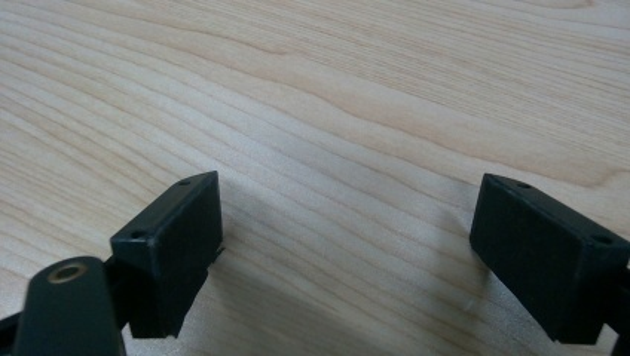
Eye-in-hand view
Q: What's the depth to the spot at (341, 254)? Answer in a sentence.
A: Its depth is about 0.100 m.
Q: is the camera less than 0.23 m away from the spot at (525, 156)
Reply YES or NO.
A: YES.
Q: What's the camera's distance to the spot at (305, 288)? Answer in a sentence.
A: It's 0.095 m away.
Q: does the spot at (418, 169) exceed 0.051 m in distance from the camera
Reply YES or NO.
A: YES.
